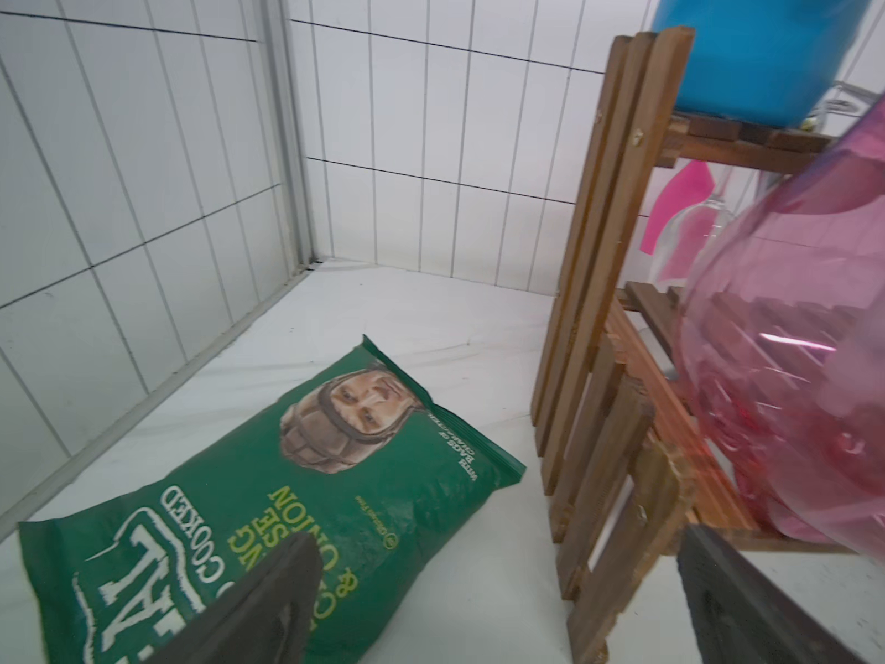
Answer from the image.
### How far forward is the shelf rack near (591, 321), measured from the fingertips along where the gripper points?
13.1 centimetres

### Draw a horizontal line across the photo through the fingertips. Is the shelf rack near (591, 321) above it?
yes

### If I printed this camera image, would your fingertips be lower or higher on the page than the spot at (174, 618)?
higher

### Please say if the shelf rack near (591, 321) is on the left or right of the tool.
right

